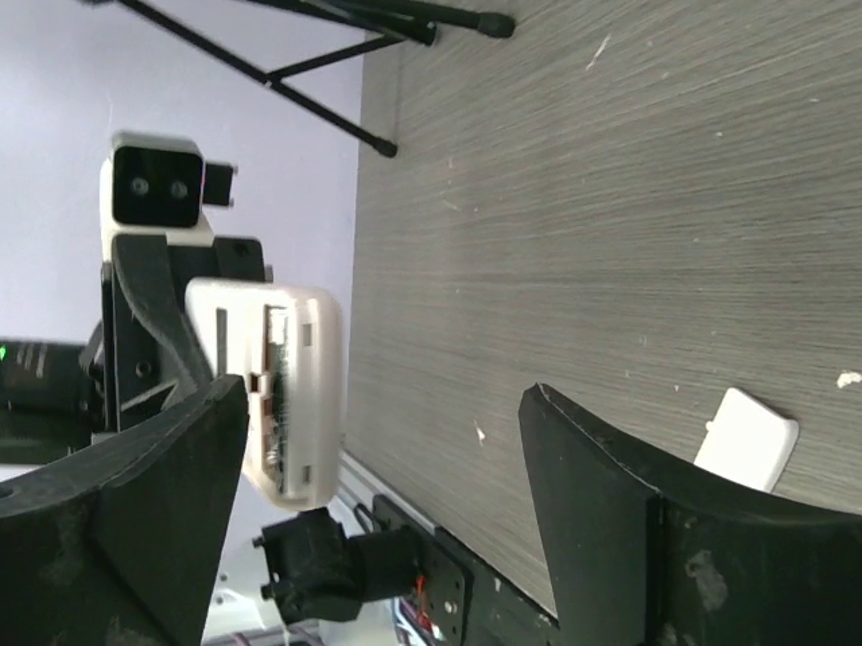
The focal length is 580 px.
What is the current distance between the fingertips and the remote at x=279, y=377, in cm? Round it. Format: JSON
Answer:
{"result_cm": 3}
